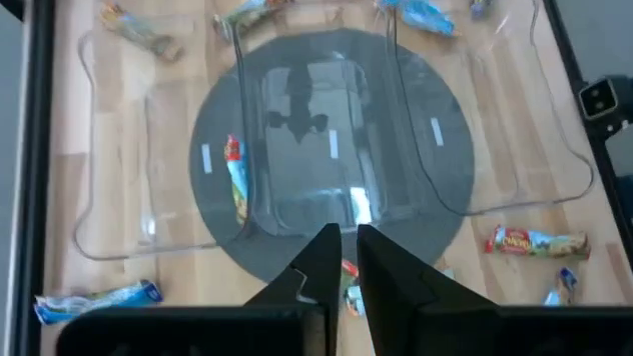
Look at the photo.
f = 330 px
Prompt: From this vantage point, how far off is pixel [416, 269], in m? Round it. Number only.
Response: 0.07

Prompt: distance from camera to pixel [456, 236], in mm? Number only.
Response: 413

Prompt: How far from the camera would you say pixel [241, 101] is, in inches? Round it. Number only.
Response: 18

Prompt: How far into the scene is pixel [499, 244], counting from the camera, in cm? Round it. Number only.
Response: 41

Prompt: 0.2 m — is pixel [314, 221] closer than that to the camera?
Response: No

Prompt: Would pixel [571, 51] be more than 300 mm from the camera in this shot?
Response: Yes

